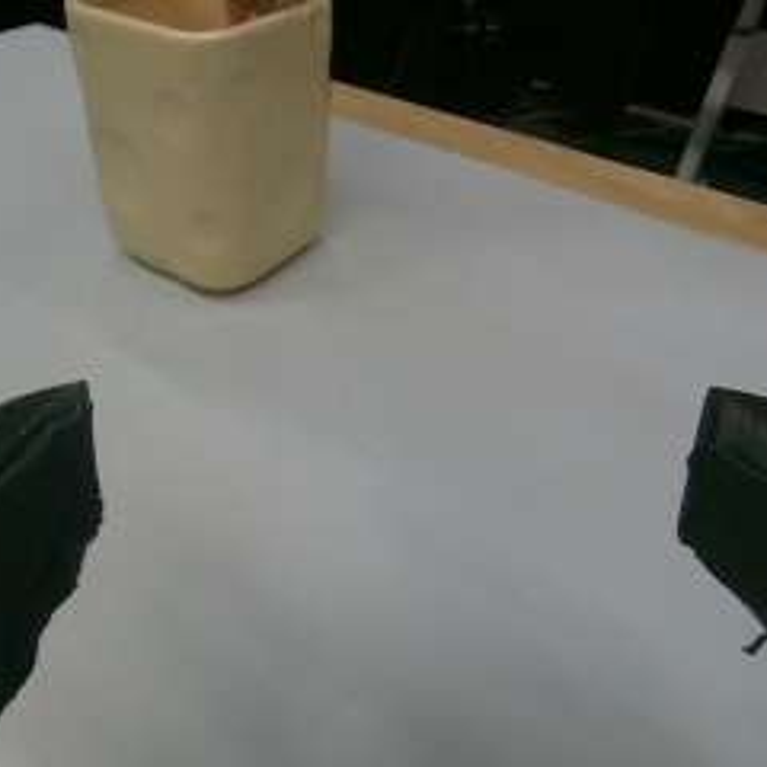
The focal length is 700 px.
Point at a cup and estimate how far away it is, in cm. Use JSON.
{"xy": [206, 135], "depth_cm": 25.1}
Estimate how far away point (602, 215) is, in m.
0.363
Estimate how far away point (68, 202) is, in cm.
36.9
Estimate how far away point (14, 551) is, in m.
0.070
